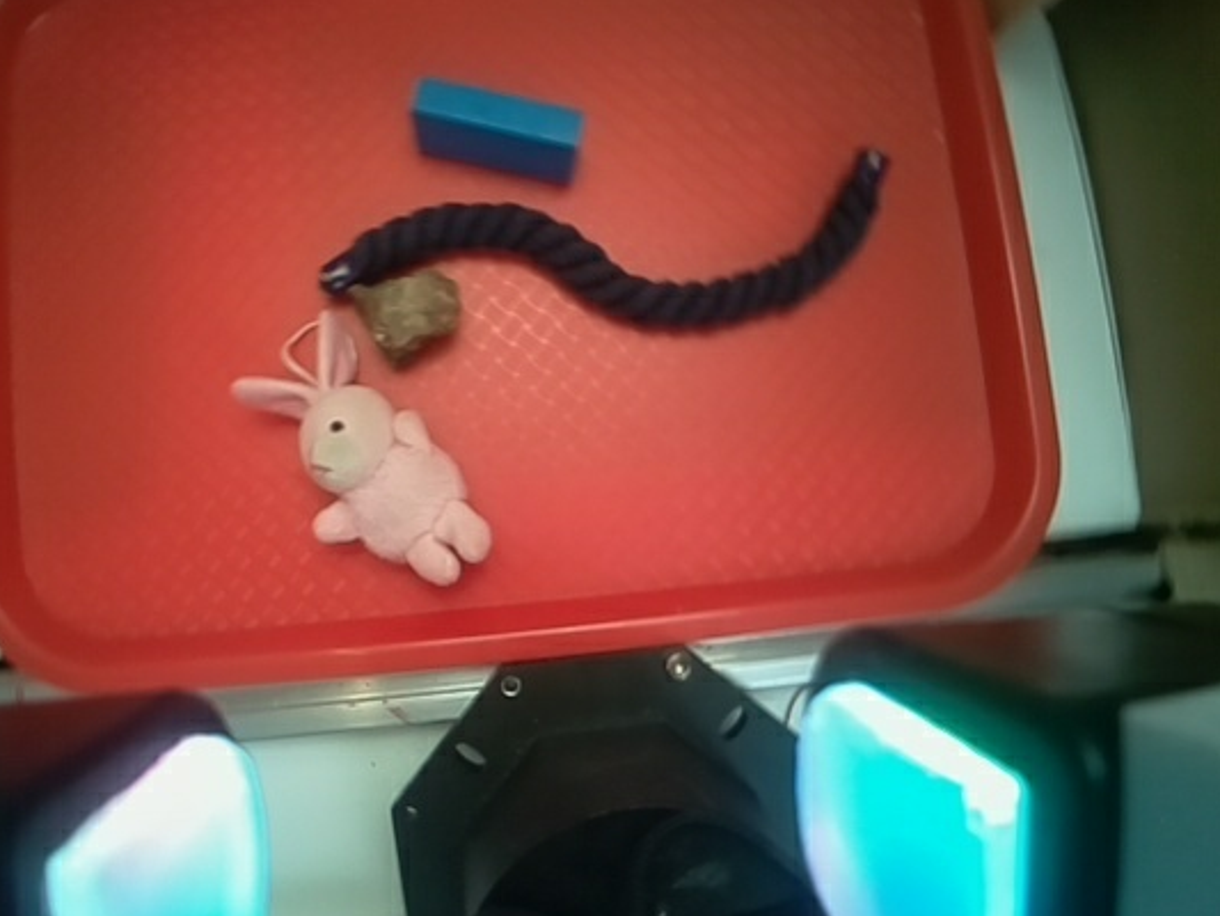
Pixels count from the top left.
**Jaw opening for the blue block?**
2.6 cm.

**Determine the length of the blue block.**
5.9 cm.

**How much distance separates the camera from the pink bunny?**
24.9 cm.

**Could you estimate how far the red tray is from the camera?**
28.7 cm.

